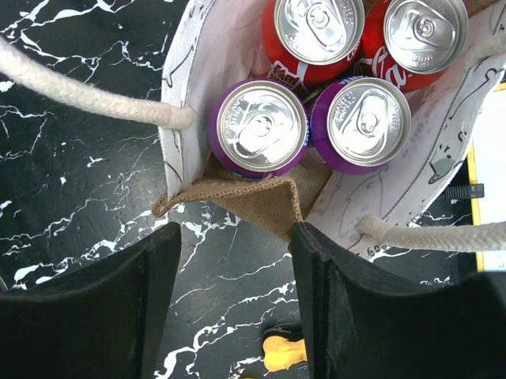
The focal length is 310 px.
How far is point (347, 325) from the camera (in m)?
0.07
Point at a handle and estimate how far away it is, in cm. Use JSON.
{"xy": [67, 91], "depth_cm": 11.0}
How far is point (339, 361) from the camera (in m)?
0.07
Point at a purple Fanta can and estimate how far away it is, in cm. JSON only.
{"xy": [258, 129], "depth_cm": 18.5}
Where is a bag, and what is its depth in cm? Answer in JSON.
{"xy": [215, 46], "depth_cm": 20.0}
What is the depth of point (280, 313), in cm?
32.1
